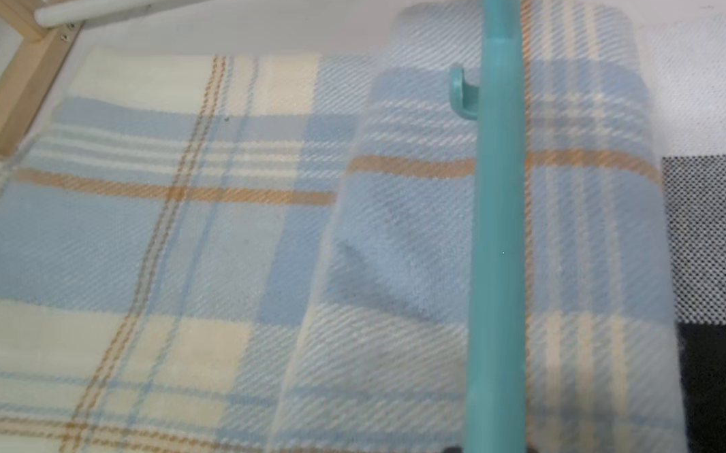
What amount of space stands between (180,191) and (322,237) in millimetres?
90

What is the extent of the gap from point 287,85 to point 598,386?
0.20 metres

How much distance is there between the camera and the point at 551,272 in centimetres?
15.0

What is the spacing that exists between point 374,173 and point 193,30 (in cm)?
25.0

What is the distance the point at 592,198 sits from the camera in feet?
0.51

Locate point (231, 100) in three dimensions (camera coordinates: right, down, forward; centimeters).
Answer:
(-6.5, -6.3, 26.6)

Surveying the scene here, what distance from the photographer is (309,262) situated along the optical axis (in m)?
0.20

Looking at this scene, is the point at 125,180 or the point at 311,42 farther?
the point at 311,42

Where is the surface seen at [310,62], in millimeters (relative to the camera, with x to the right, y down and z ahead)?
(-25, -82, 258)

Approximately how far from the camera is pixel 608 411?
0.13 metres

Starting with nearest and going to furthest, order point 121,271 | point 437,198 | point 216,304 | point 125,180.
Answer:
point 437,198 → point 216,304 → point 121,271 → point 125,180

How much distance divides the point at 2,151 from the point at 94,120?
0.12m

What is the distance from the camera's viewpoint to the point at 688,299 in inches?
6.12

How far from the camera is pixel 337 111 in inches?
9.39

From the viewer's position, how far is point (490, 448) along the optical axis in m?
0.07

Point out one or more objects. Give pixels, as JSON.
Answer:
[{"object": "teal hanger", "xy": [494, 264]}]

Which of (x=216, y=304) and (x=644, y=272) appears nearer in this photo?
(x=644, y=272)

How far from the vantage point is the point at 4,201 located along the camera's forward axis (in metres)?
0.27
